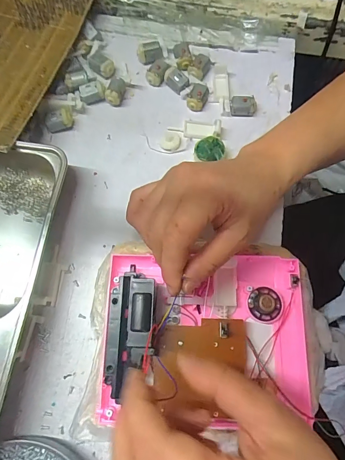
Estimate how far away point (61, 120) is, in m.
0.34
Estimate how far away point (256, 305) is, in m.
0.23
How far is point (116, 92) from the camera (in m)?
0.35
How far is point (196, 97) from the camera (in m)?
0.35
